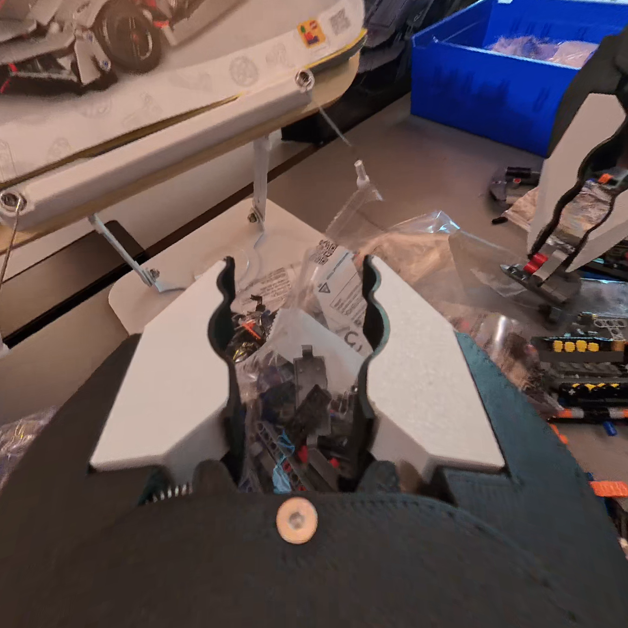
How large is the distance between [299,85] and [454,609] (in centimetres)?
25.8

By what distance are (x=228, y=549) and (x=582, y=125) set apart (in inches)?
11.15

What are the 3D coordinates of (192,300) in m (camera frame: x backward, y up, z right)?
(-0.102, 0.005, -0.039)

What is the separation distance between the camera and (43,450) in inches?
2.44

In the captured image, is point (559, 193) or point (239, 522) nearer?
point (239, 522)

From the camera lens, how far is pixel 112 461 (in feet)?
0.20

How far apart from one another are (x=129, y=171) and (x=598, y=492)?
350mm

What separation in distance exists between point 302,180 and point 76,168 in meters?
0.31

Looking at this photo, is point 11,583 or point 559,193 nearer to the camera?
point 11,583

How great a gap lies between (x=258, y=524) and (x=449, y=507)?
0.03 meters

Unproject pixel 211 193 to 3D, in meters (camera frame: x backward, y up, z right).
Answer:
(-0.444, 0.173, -0.147)

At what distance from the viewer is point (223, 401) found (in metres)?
0.07

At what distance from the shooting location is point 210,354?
8.3cm

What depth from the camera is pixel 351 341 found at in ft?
0.90

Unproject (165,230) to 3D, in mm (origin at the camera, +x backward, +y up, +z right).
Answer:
(-409, 110, -194)

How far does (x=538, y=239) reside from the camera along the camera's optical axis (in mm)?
226

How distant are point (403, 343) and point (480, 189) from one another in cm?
39.1

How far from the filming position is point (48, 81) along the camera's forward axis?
15.8 cm

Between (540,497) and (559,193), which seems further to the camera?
(559,193)

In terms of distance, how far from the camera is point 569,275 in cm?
23.3

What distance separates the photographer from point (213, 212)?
0.42 m
